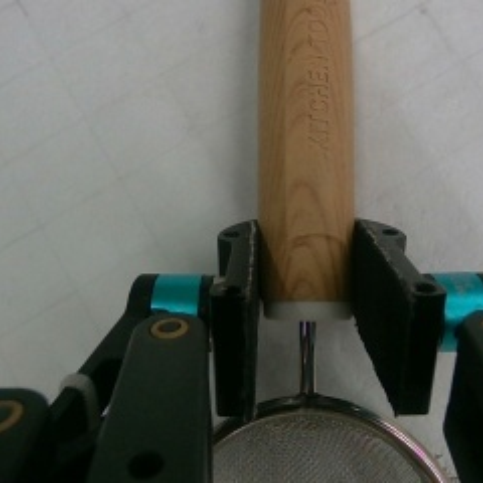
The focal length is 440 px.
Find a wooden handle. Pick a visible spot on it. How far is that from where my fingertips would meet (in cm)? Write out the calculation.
Where the fingertips would meet: at (295, 274), depth ≈ 11.2 cm
Wooden handle: at (304, 59), depth ≈ 9.2 cm
Forward = object depth - fingertip depth = 9.2 - 11.2 = -2.0 cm
Right of the fingertips ≈ 0.0 cm
Down from the fingertips ≈ -4.7 cm
Total distance = √(forward² + right² + down²) = √((-2.0)² + 0.0² + (-4.7)²) = 5.1 cm
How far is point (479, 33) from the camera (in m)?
0.120
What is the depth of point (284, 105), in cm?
9.2
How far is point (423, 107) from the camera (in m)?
0.118
